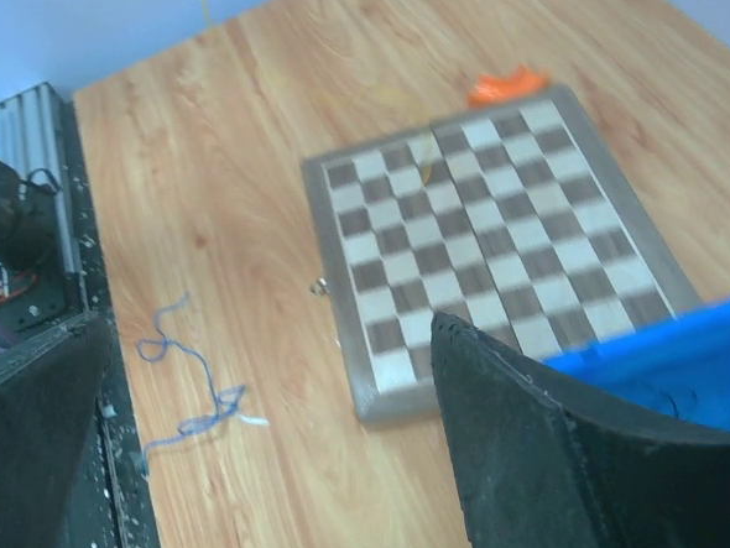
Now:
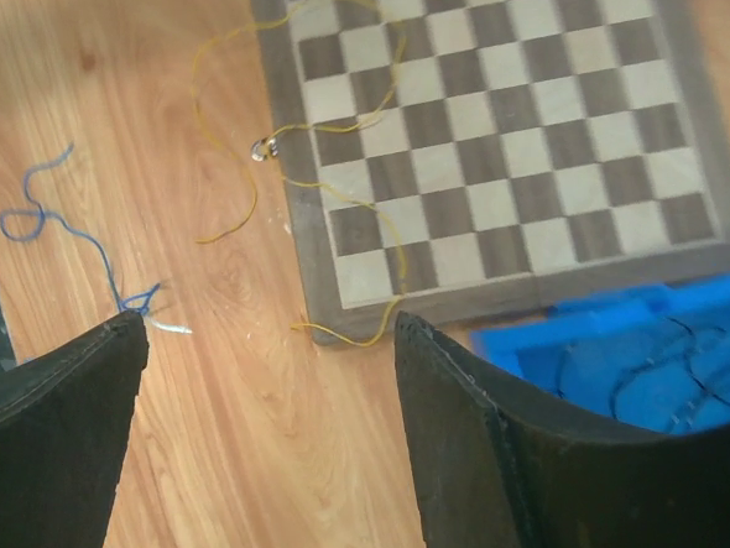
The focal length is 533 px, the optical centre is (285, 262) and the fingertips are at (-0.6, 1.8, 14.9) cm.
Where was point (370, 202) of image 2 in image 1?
[395, 316]
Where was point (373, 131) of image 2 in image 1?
[393, 268]
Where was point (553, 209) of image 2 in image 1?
[535, 310]
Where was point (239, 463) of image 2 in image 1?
[306, 529]
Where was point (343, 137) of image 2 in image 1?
[373, 274]
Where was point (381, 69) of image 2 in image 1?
[397, 227]
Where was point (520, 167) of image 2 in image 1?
[505, 283]
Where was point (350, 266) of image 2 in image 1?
[382, 362]
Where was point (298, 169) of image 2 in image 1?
[342, 299]
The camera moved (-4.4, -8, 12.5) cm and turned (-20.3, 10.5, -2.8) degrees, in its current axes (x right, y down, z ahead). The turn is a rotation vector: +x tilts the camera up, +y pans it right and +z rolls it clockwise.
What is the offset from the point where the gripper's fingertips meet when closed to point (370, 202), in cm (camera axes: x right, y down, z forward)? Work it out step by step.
In image 1: (395, 316)
Lens distortion: small
Corrected for the turn = (395, 316) rotated by (20.3, -10.5, 2.8) degrees = (298, 127)
Shift in y = 127 − 202 = -75 px
Pixels from centre = 127 − 262 = -135 px
Depth = (focal length × move down − pixels from centre × move ahead) / shift = (533 × (-8) − (-135) × 12.5) / (-75) = (-4264 − (-1687.5)) / (-75) = -2576.5 / (-75) = 34.4 cm
Right of the camera = (x − centre x) × depth / focal length = (370 − 285) × 34.4 / 533 = 5.5 cm
Down from the camera = (y − centre y) × depth / focal length = (202 − 262) × 34.4 / 533 = -3.9 cm
Offset = (right, down, depth) − fingertips = (5.5, -3.9, 34.4) − (-0.6, 1.8, 14.9) = (6.1, -5.7, 19.5) cm
Between the fingers? no
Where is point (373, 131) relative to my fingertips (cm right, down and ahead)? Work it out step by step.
In image 1: (393, 268)
Lens distortion: small
Corrected for the turn = (393, 268) rotated by (20.3, -10.5, 2.8) degrees = (301, 76)
Shift in x = 301 − 373 = -72 px
Pixels from centre = 301 − 285 = 16 px
Depth = (focal length × move right − pixels from centre × move ahead) / shift = (533 × (-4.4) − 16 × 12.5) / (-72) = (-2345.2 − 200) / (-72) = -2545.2 / (-72) = 35.3 cm
Right of the camera = (x − centre x) × depth / focal length = (373 − 285) × 35.3 / 533 = 5.8 cm
Down from the camera = (y − centre y) × depth / focal length = (131 − 262) × 35.3 / 533 = -8.7 cm
Offset = (right, down, depth) − fingertips = (5.8, -8.7, 35.3) − (-0.6, 1.8, 14.9) = (6.4, -10.5, 20.4) cm
Between the fingers? no
